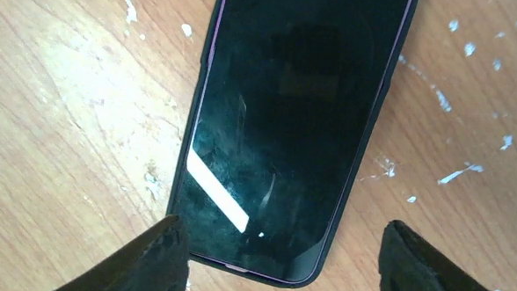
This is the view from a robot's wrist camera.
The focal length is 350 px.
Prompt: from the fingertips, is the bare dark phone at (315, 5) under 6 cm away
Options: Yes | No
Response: No

